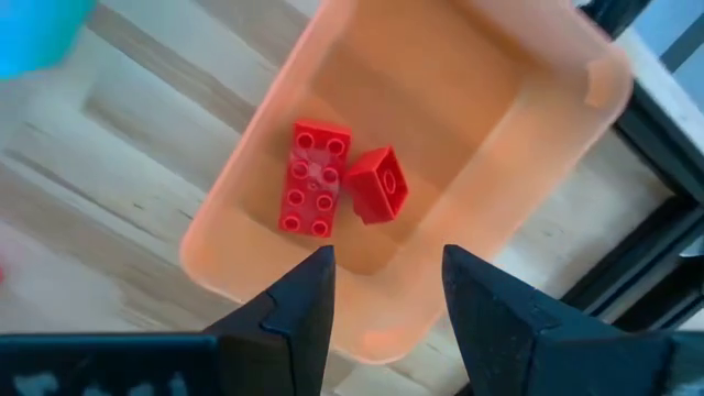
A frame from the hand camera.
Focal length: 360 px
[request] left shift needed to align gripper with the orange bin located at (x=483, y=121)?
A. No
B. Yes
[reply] A
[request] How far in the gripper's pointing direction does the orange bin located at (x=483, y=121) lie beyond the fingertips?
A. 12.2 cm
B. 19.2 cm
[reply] A
